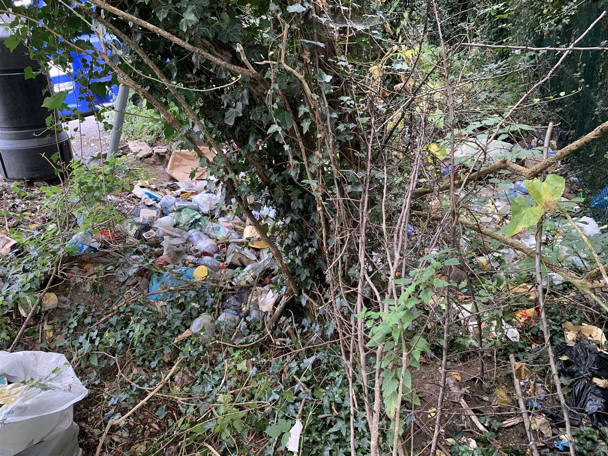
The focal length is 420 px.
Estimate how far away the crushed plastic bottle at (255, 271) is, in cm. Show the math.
Edges: (237, 285), (271, 254)
True size: about 36.6 cm
Size in the image = sqrt((271 - 237)^2 + (285 - 254)^2) = 46 px
Depth = focal length * true size / size in the image = 420 * 36.6 / 46 = 334.2 cm
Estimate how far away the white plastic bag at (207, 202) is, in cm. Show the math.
Edges: (192, 200), (222, 200)
True size: about 32.1 cm
Size in the image = 222 - 192 = 30 px
Depth = focal length * true size / size in the image = 420 * 32.1 / 30 = 449.4 cm
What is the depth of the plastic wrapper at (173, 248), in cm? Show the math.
Edges: (175, 237), (175, 265)
True size: about 23.9 cm
Size in the image = 265 - 237 = 28 px
Depth = focal length * true size / size in the image = 420 * 23.9 / 28 = 358.5 cm
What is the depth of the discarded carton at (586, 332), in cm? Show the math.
Edges: (564, 332), (605, 336)
True size: about 25.8 cm
Size in the image = sqrt((605 - 564)^2 + (336 - 332)^2) = 41 px
Depth = focal length * true size / size in the image = 420 * 25.8 / 41 = 264.3 cm
